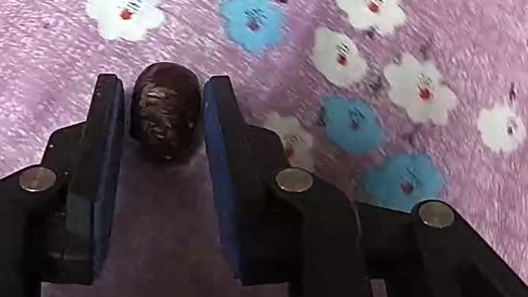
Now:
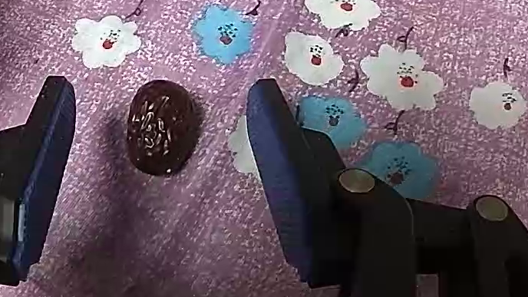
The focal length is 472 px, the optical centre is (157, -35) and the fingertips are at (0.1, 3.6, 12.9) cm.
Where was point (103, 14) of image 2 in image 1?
out of view
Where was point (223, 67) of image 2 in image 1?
[251, 57]
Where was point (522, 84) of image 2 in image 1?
[523, 110]
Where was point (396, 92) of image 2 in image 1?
[414, 103]
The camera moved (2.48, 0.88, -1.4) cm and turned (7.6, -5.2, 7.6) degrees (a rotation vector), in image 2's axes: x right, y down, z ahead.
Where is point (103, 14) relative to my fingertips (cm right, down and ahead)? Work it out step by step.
Match in image 1: out of view, so can't triangulate
Depth ~ 17.2 cm
Right of the camera = (x - centre x) * depth / focal length = (103 - 157) * 17.2 / 472 = -2.0 cm
Down from the camera = (y - centre y) * depth / focal length = (14 - (-35)) * 17.2 / 472 = 1.8 cm
From the fingertips = (right, down, depth) - fingertips = (-2.0, 1.8, 17.2) - (0.1, 3.6, 12.9) = (-2.1, -1.8, 4.3) cm
Between the fingers? no
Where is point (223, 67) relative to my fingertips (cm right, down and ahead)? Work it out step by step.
Match in image 1: (251, 57)
Lens distortion: small
With the camera's turn undone = (251, 57) rotated by (-7.6, 5.2, -7.6) degrees = (317, 110)
Shift in x = 317 - 223 = 94 px
Pixels from centre = 317 - 157 = 160 px
Depth = (focal length * move right - pixels from centre * move ahead) / shift = (472 * 2.48 - 160 * (-1.4)) / 94 = (1170.56 - (-224)) / 94 = 1394.56 / 94 = 14.8 cm
Right of the camera = (x - centre x) * depth / focal length = (223 - 157) * 14.8 / 472 = 2.1 cm
Down from the camera = (y - centre y) * depth / focal length = (67 - (-35)) * 14.8 / 472 = 3.2 cm
From the fingertips = (right, down, depth) - fingertips = (2.1, 3.2, 14.8) - (0.1, 3.6, 12.9) = (2.0, -0.4, 1.9) cm
Between the fingers? no
